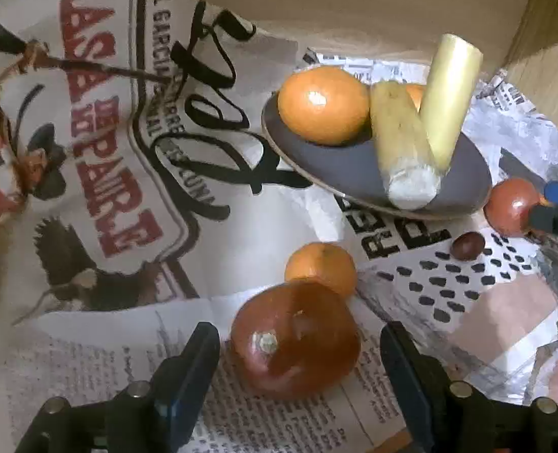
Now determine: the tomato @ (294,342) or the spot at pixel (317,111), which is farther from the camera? The spot at pixel (317,111)
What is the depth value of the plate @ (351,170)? 214 mm
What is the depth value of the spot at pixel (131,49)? 172 mm
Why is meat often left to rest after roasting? So it keeps more of its juices
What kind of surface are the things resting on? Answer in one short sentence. They are resting on a pale cloth printed with dark leafy branches and red lettering.
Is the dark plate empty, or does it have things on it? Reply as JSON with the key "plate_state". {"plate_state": "has things on it"}
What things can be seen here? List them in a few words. dark plate, pale yellow stalk-like pieces, round orange and red produce, small dark round item, patterned cloth, dark gripper fingers
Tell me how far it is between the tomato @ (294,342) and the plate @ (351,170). 145 mm
